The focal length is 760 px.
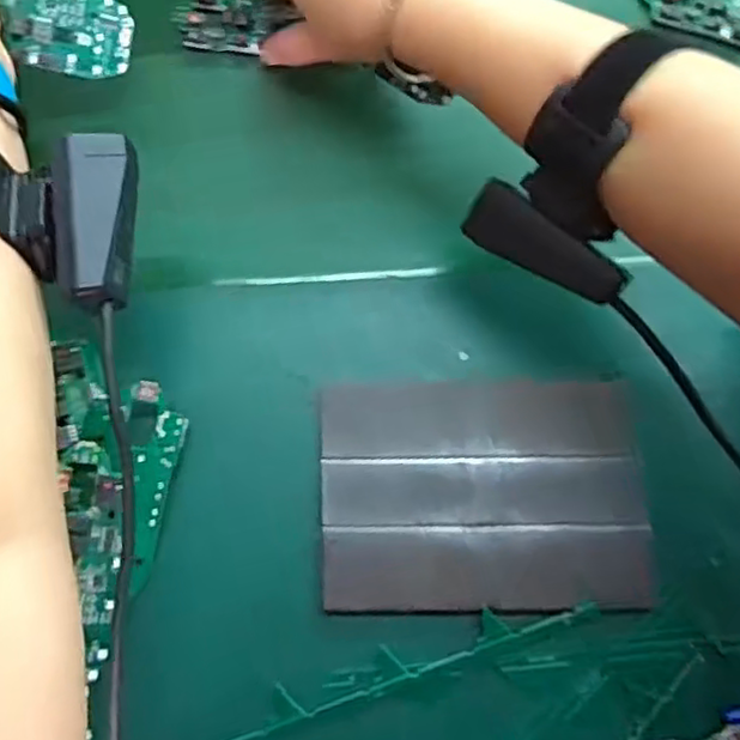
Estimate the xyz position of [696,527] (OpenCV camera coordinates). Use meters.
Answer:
(0.149, 0.069, 0.382)

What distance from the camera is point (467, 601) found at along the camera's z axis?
364mm

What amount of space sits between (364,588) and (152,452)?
0.375 ft

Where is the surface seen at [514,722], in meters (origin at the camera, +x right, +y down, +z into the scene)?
(0.060, 0.148, 0.362)

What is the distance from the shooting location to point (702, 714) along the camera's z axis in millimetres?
374

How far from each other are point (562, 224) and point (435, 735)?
227 millimetres

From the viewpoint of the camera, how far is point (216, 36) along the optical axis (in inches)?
16.31

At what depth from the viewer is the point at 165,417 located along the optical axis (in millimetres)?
359

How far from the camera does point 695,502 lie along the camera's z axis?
0.382 meters

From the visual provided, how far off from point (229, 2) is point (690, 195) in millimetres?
301

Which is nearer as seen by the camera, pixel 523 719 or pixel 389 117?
pixel 523 719

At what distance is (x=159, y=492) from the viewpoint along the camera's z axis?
357 millimetres

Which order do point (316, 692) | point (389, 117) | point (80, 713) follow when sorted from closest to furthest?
point (80, 713)
point (316, 692)
point (389, 117)

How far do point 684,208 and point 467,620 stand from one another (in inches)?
7.97

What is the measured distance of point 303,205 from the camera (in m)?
0.422

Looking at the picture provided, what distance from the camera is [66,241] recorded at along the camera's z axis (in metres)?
0.280

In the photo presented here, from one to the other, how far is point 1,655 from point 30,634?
0.042 feet

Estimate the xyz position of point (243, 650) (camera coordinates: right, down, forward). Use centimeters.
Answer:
(-5.9, 12.3, 36.3)

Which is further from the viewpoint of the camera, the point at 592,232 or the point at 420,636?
the point at 420,636

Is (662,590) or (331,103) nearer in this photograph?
(662,590)

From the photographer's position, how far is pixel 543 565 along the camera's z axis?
365 millimetres

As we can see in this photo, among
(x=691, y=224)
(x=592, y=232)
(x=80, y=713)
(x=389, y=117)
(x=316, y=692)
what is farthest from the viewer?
(x=389, y=117)

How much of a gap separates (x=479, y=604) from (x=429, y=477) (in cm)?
5.8
